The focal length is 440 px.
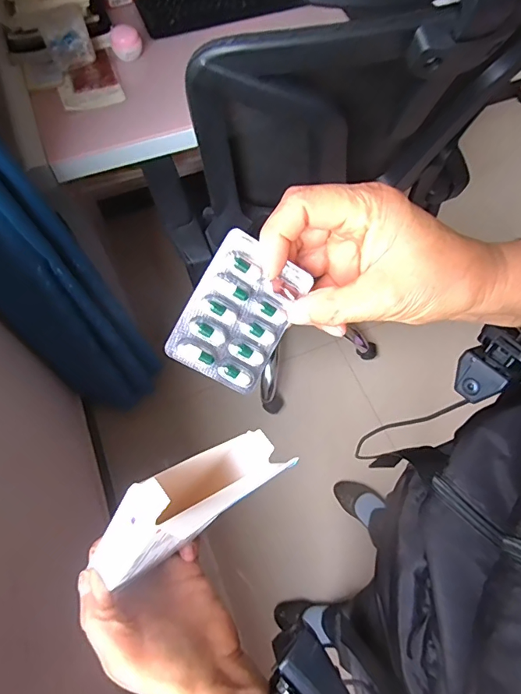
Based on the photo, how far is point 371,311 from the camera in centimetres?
23.1

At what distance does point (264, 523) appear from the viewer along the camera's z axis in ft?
3.926

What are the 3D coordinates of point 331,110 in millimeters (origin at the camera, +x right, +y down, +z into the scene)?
(74, -246, 457)

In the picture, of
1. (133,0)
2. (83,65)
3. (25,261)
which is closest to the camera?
(25,261)

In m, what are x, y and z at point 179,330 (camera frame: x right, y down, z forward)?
(-0.044, -0.009, 0.241)

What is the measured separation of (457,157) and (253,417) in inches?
32.05

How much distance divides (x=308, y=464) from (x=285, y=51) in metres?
1.063

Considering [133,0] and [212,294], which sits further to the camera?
[133,0]

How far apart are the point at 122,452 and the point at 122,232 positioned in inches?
28.91

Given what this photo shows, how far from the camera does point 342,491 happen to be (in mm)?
1237

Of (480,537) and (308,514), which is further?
(308,514)

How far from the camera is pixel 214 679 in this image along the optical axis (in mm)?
266

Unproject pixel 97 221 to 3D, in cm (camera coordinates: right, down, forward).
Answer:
(-55.6, -42.8, 150.6)

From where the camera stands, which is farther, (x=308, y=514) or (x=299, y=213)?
(x=308, y=514)

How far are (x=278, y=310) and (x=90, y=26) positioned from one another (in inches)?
36.39

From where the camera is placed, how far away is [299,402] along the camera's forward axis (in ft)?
4.388

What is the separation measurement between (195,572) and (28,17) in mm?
989

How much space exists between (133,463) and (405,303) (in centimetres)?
118.4

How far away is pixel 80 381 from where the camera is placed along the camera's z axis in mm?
1123

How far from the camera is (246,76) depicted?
1.328ft

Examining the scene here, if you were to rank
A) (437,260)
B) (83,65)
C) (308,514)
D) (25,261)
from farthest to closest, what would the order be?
(308,514), (83,65), (25,261), (437,260)

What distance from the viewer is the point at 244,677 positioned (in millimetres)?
281

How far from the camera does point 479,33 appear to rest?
1.276 feet
